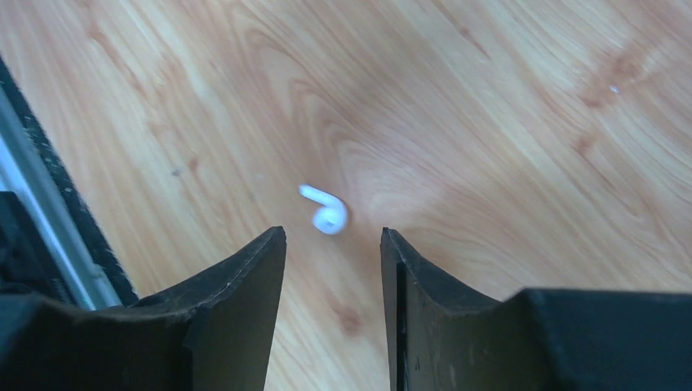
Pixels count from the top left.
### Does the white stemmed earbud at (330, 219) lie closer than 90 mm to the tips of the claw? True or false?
true

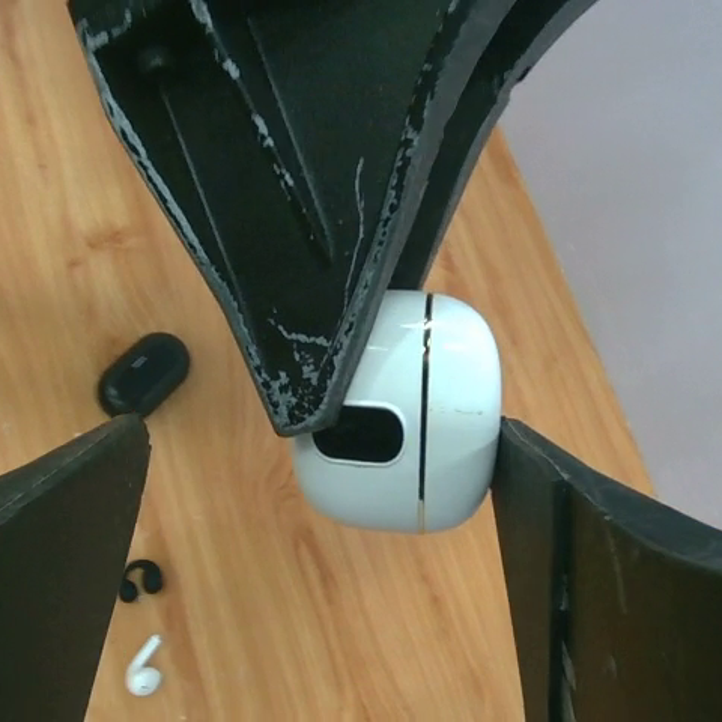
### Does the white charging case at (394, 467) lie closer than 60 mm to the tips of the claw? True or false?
true

